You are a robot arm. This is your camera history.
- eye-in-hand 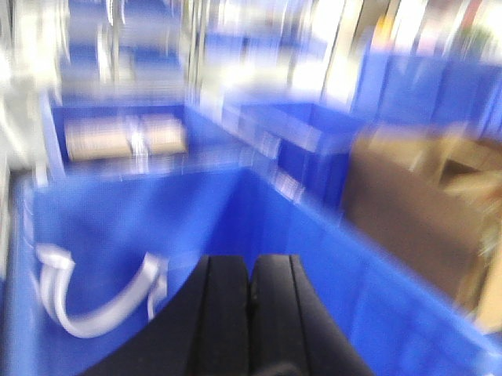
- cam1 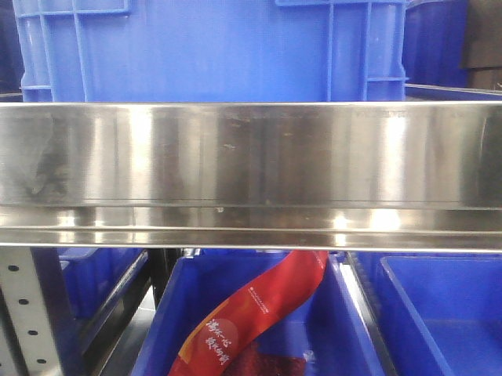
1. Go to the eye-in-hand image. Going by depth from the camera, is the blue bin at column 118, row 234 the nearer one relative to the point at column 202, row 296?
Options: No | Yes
No
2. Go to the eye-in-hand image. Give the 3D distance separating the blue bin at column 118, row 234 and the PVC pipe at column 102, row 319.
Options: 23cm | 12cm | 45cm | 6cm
12cm
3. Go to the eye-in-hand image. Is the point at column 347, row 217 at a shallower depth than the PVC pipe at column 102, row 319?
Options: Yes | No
No
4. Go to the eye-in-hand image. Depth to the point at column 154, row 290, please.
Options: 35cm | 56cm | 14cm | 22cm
56cm
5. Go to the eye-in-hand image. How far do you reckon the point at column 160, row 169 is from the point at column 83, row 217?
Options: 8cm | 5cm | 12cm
12cm
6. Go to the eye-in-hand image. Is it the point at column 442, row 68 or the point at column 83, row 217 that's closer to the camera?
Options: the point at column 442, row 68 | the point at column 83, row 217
the point at column 83, row 217
